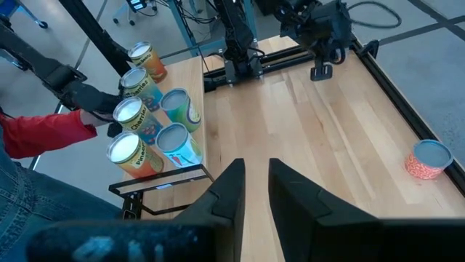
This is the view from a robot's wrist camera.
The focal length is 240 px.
Prompt: Test: the green can located at (176, 105) width greater than 10 centimetres? Return a boolean.
Response: false

Prompt: What distance separates the green can located at (176, 105) from the camera in cm?
Response: 49.1 centimetres

Prompt: Along whichever side is longest, how long is the green can located at (176, 105) in cm?
Response: 10.2 centimetres

Prompt: Find the real distance, not the image one, between the green can located at (176, 105) and the orange can located at (142, 54). Answer in cm.
Response: 22.9 centimetres

